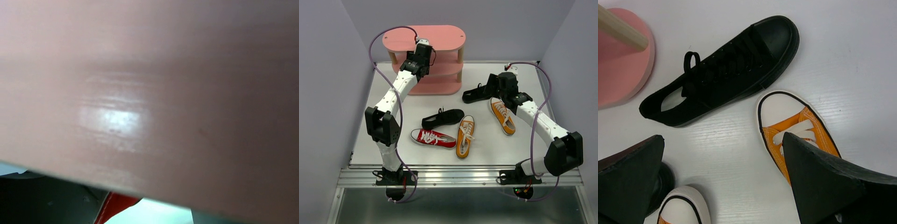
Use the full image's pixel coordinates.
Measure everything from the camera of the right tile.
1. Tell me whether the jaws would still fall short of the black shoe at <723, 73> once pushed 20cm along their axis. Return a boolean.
False
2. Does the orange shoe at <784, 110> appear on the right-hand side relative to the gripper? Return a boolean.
True
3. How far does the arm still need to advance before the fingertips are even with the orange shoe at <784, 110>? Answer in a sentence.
Along where the gripper points, the separation between its tips and the orange shoe at <784, 110> is 3.7in.
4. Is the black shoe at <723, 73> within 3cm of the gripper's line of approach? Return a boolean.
False
